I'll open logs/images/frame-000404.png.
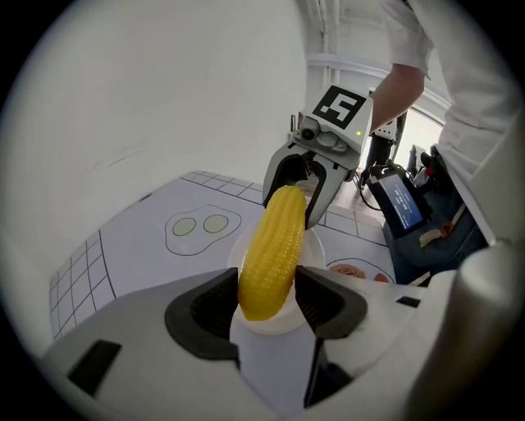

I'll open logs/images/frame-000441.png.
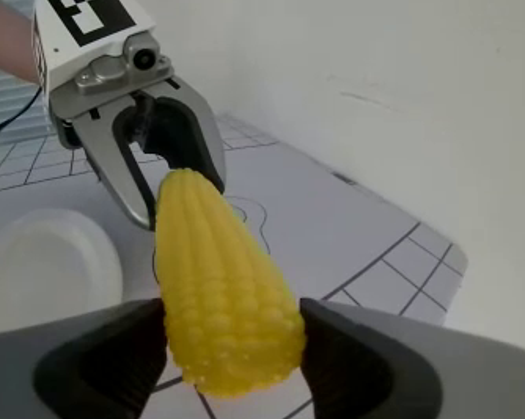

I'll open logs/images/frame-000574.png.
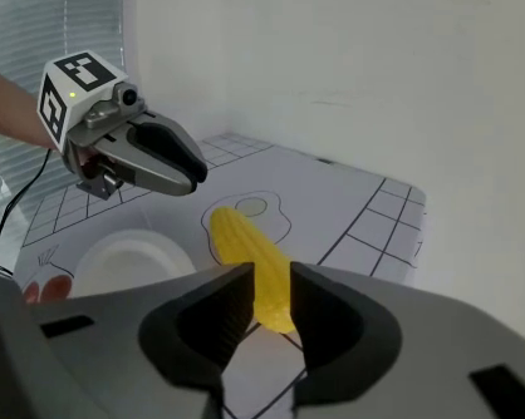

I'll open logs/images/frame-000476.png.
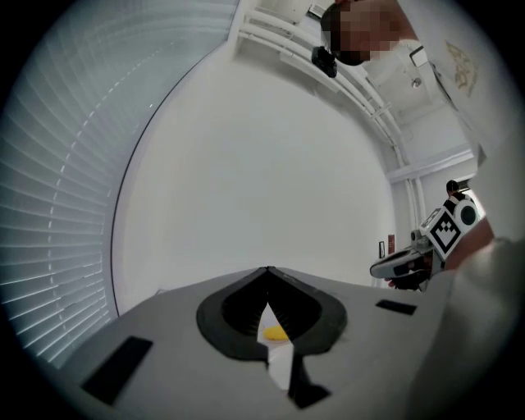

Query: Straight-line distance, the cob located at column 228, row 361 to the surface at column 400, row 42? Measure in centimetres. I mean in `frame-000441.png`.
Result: 36.9 cm
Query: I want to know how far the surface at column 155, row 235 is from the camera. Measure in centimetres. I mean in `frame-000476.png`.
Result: 38.5 cm
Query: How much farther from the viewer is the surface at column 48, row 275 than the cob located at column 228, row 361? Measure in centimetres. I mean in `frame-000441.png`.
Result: 8.0 cm
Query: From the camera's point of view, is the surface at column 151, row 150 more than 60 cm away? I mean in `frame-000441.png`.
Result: no
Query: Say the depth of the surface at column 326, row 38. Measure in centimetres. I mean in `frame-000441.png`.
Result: 32.4 cm
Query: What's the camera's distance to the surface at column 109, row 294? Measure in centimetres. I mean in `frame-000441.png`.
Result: 14.6 cm
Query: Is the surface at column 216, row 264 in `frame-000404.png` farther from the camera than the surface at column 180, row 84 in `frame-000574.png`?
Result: no
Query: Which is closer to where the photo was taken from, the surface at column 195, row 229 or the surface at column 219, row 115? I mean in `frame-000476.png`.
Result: the surface at column 195, row 229
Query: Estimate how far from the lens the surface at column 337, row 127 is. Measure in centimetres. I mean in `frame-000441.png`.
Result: 36.6 cm
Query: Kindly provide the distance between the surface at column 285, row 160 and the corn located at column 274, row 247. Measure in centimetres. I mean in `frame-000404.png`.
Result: 13.2 cm
